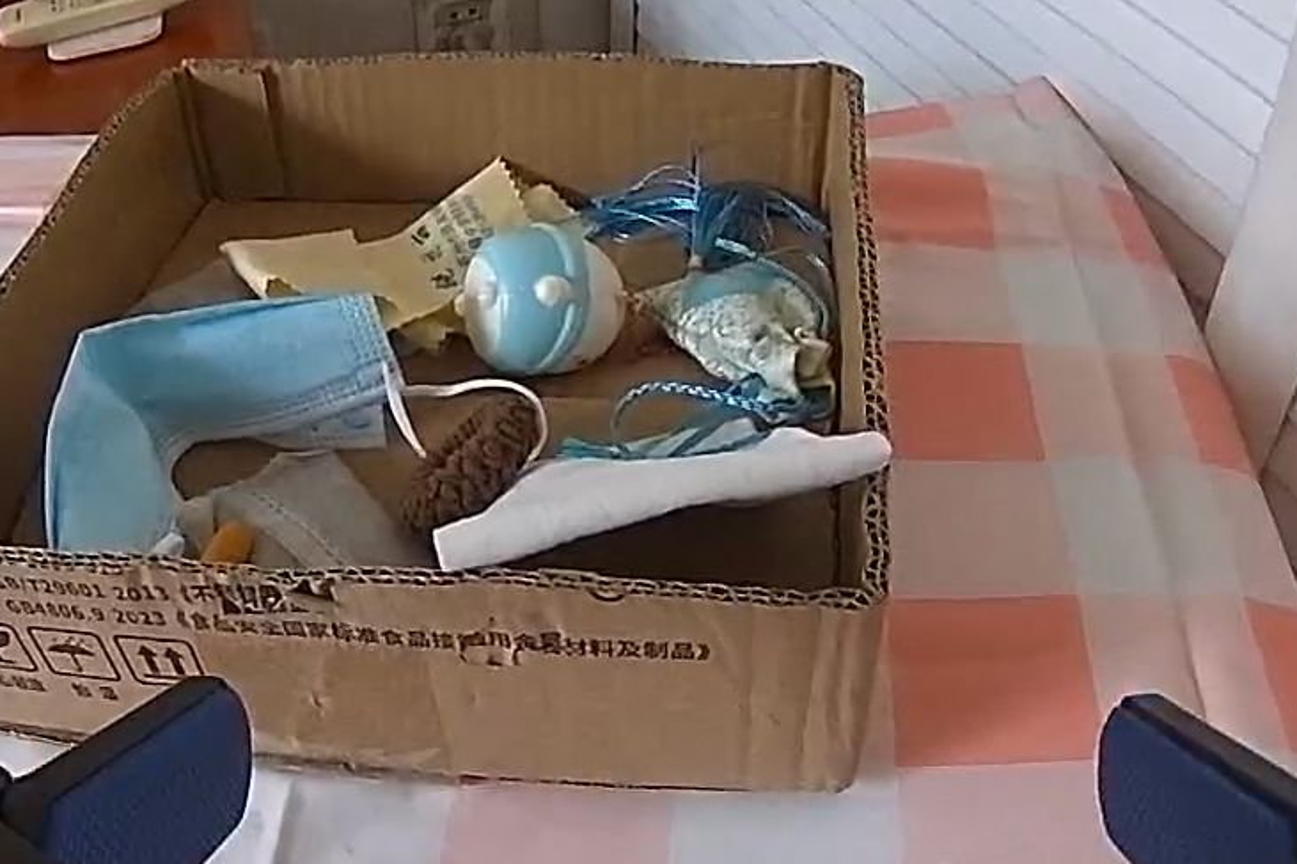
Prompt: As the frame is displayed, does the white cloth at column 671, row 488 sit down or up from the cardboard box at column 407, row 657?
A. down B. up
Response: B.

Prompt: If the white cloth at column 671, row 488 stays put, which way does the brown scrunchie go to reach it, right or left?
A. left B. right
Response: B.

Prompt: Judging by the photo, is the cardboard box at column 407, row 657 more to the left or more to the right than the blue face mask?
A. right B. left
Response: A.

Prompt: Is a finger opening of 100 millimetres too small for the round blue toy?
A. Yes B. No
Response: B.

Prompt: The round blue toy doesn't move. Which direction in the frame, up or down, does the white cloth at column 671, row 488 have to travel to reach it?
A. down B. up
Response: B.

